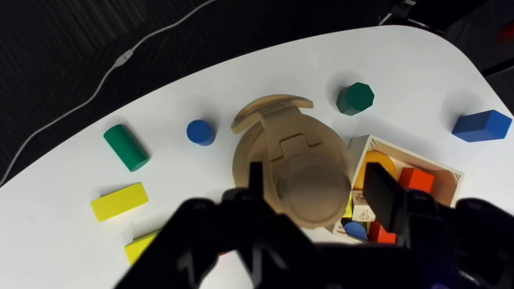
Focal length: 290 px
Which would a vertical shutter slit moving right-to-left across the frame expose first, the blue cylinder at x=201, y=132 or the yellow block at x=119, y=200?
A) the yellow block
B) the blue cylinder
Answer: B)
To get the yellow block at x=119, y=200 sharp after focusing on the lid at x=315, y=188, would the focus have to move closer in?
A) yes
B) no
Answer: B)
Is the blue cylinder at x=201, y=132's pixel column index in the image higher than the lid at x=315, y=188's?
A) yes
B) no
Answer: B)
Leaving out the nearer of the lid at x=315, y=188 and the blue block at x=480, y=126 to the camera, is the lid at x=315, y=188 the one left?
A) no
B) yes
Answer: A)
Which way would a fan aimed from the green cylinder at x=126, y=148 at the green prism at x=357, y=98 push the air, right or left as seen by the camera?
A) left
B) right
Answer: B)
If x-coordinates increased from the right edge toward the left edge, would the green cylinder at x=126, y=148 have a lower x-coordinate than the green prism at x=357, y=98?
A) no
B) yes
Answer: A)
